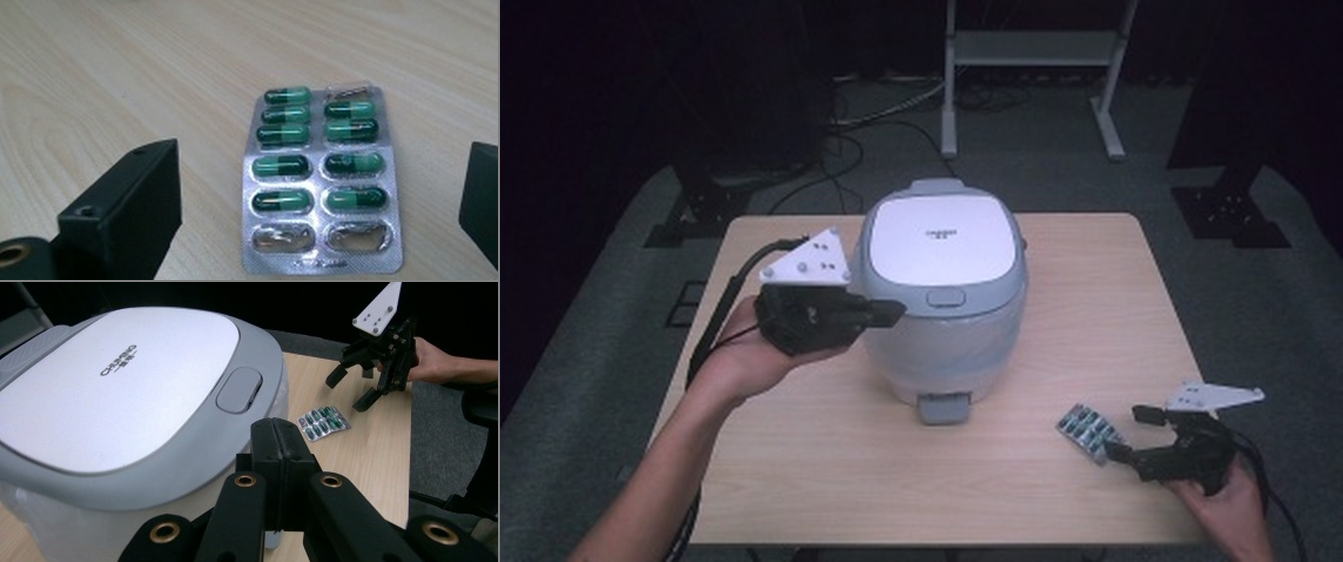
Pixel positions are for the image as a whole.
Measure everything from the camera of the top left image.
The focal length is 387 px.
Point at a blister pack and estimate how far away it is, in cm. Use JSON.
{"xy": [320, 177], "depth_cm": 14.4}
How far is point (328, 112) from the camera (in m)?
0.160
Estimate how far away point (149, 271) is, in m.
0.078
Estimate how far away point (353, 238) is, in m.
0.134
